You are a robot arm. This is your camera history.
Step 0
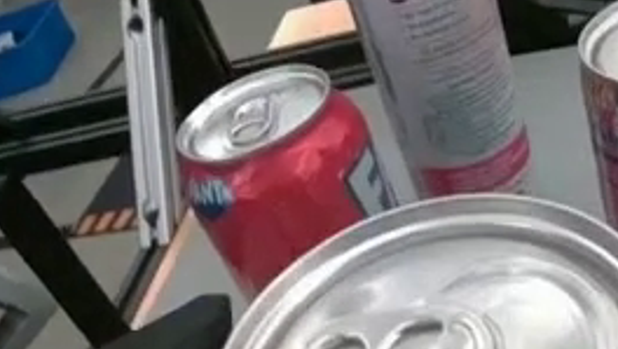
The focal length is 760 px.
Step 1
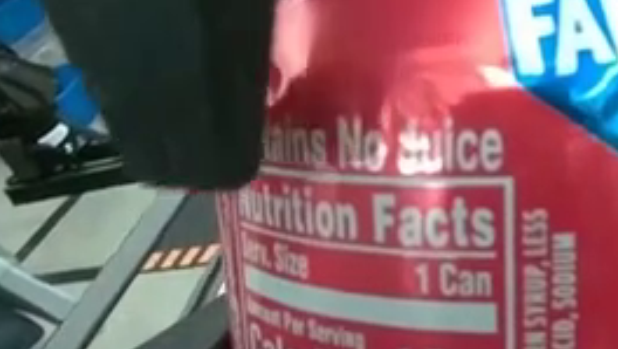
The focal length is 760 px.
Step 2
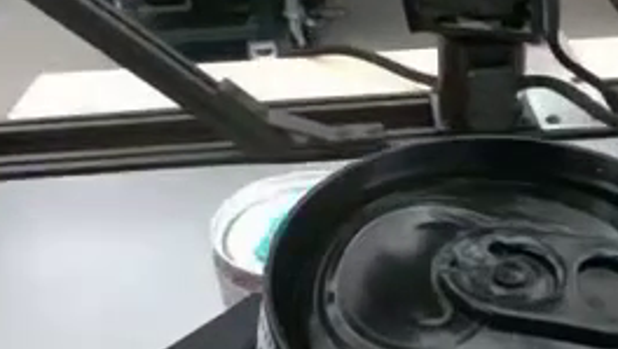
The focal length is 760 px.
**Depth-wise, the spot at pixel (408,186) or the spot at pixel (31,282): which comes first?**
The spot at pixel (408,186)

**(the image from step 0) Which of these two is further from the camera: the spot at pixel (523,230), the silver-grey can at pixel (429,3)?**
The silver-grey can at pixel (429,3)

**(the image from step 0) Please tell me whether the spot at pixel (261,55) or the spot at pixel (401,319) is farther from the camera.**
The spot at pixel (261,55)

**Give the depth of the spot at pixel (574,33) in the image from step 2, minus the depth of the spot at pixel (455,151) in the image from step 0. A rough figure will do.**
236 cm

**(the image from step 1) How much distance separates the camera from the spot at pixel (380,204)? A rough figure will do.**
6 cm

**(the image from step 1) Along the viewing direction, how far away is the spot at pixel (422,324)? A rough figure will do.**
6 cm

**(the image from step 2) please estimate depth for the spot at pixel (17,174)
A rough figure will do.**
51 cm

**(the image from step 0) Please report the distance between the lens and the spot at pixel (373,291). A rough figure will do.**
9 cm

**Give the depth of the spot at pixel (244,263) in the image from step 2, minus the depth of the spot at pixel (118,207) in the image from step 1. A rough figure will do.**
-255 cm

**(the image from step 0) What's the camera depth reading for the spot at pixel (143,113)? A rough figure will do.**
46 cm

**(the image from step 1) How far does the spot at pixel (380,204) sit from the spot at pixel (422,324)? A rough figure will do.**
1 cm

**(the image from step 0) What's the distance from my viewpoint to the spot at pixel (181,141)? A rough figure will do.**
26 cm

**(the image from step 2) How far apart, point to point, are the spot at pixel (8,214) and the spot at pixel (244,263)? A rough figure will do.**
31 cm

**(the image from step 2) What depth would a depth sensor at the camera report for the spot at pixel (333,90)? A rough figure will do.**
57 cm

